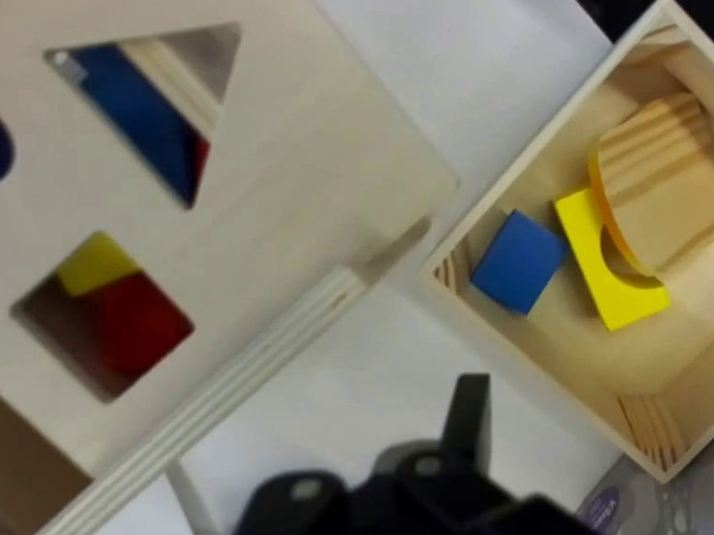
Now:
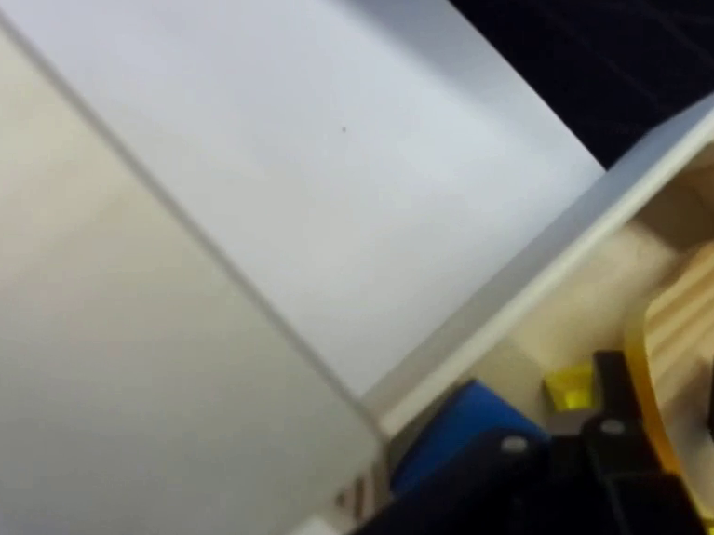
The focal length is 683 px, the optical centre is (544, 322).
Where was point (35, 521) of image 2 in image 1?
[336, 199]
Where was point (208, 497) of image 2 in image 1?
[391, 196]
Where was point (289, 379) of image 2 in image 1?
[419, 153]
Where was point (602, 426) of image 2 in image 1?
on the gripper
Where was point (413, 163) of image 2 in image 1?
[488, 53]
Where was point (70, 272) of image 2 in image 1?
[346, 110]
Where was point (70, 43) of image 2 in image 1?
out of view
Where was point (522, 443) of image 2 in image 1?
on the gripper
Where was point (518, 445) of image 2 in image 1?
on the gripper
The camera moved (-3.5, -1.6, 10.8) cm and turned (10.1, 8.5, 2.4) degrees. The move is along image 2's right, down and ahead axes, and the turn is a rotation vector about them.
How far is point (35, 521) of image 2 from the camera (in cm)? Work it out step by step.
Match in image 1: (336, 199)
Lens distortion: small
Without the rotation = (336, 199) rotated by (-10.1, -8.5, -2.4) degrees = (220, 329)
Parallax in y = 329 − 521 = -192 px
Pixels from centre = 329 − 322 = 7 px
Depth = (focal length × move down − pixels from centre × move ahead) ÷ parallax = (683 × (-1.6) − 7 × 10.8) ÷ (-192) = (-1092.8 − 75.6) ÷ (-192) = -1168.4 ÷ (-192) = 6.1 cm
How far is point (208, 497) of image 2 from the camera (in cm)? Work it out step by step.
Match in image 1: (391, 196)
Lens distortion: small
Without the rotation = (391, 196) rotated by (-10.1, -8.5, -2.4) degrees = (281, 324)
Parallax in y = 324 − 497 = -173 px
Pixels from centre = 324 − 322 = 2 px
Depth = (focal length × move down − pixels from centre × move ahead) ÷ parallax = (683 × (-1.6) − 2 × 10.8) ÷ (-173) = (-1092.8 − 21.6) ÷ (-173) = -1114.4 ÷ (-173) = 6.4 cm
